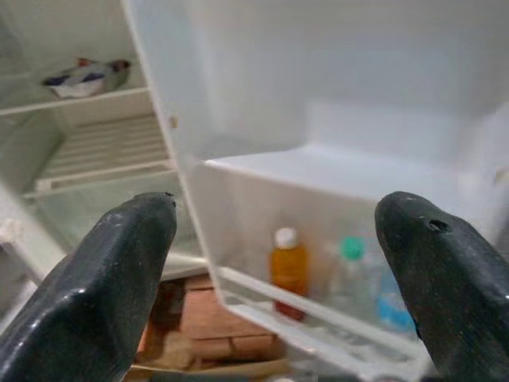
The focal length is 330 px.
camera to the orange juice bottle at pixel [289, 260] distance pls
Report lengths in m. 0.524
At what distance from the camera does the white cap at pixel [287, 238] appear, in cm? 50.2
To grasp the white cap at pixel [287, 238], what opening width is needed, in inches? 1.4
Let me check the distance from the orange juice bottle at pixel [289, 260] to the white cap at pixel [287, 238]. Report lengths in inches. 1.8
